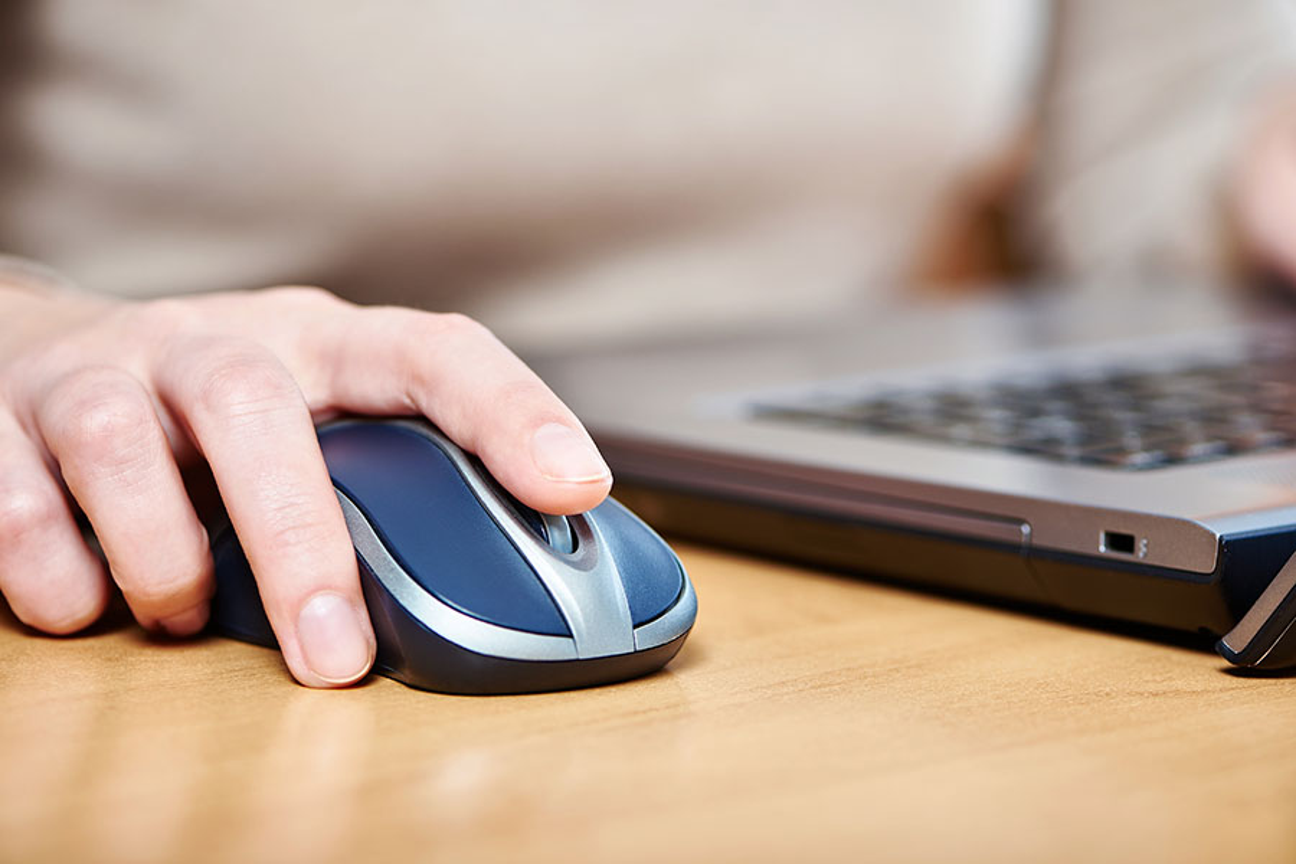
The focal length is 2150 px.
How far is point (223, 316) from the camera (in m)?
0.433
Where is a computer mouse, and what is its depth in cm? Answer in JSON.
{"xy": [480, 575], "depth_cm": 36.6}
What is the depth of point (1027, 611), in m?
0.427
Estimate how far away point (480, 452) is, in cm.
38.3
